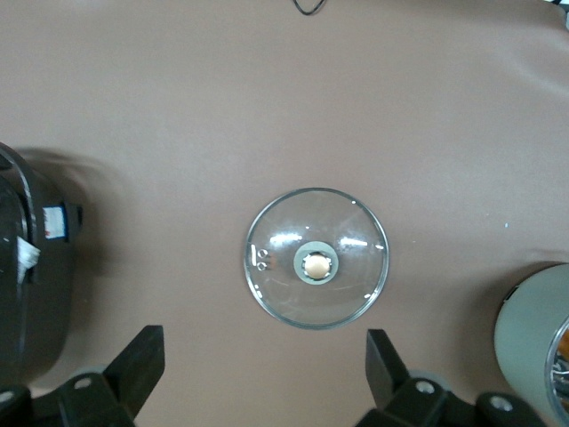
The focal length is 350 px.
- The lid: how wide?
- 24.1 cm
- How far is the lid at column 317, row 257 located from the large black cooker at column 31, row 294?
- 39.8 cm
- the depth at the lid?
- 52.6 cm
